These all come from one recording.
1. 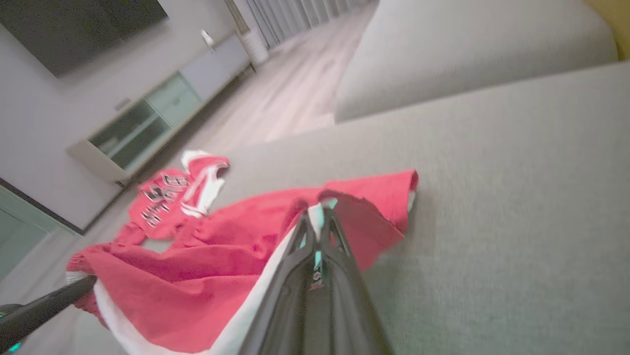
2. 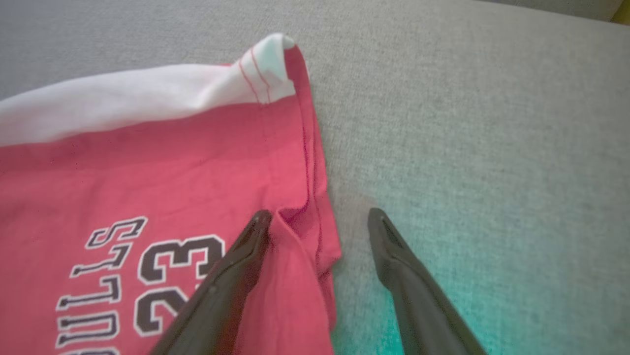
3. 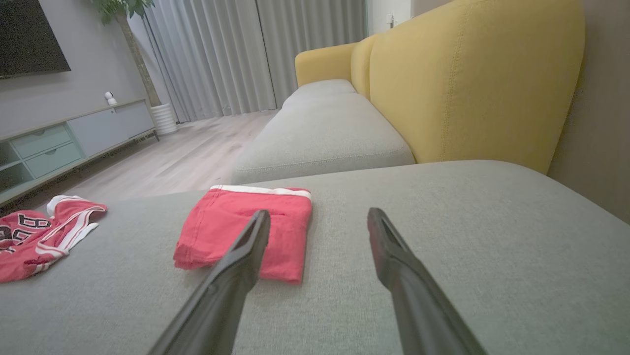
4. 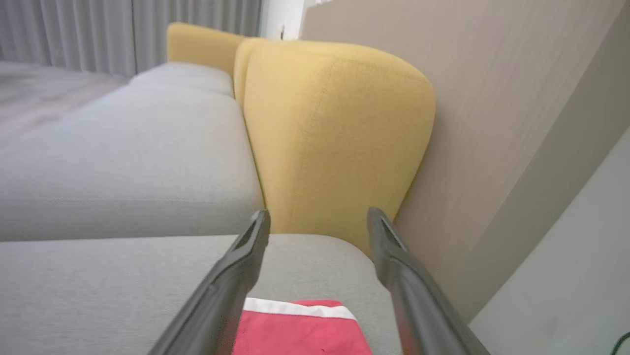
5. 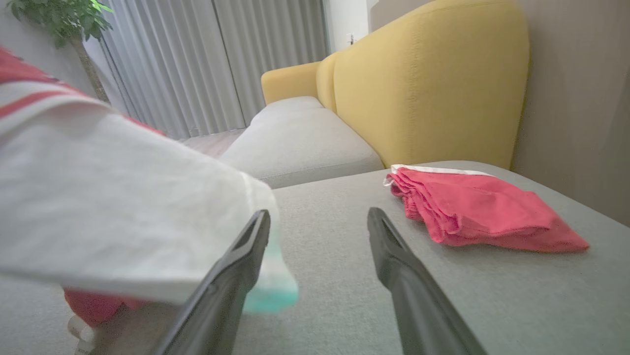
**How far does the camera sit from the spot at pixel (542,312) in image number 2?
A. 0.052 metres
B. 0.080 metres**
B.

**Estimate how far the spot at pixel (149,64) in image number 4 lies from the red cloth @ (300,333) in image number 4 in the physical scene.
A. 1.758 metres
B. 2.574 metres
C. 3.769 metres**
C.

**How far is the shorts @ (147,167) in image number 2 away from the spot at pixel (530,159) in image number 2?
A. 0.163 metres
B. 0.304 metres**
A.

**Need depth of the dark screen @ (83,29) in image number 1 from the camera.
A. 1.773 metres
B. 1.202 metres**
A.

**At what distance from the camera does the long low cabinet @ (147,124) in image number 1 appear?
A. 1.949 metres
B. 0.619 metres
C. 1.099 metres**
A.

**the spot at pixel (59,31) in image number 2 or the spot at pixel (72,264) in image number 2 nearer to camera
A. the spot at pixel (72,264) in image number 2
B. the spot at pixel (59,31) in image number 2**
A.

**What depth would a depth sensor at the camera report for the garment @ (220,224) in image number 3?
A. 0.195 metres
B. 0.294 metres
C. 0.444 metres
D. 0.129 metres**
B.

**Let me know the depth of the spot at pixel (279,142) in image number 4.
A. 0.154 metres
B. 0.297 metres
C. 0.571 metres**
C.

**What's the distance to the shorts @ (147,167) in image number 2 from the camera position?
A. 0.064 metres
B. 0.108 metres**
B.

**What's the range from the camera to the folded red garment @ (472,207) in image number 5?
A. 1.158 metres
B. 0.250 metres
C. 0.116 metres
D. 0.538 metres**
B.

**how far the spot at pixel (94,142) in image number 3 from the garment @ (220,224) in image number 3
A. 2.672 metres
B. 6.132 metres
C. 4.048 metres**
A.

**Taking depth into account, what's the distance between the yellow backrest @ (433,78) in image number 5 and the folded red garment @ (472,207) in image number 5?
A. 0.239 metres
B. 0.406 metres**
B.

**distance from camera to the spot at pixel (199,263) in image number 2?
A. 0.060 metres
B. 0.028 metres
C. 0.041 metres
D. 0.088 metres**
D.

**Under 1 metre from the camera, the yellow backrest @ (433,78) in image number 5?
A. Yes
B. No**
A.

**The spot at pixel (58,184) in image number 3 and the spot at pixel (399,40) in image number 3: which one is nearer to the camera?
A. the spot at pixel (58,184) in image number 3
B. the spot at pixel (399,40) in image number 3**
B.

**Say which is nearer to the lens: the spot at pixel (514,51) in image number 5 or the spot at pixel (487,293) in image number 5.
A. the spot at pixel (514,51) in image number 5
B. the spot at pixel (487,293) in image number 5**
B.

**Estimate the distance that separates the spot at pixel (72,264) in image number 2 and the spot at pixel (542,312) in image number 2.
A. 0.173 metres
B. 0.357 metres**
A.

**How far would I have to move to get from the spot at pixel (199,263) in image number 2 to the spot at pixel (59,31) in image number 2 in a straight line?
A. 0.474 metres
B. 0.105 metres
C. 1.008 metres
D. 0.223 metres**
D.

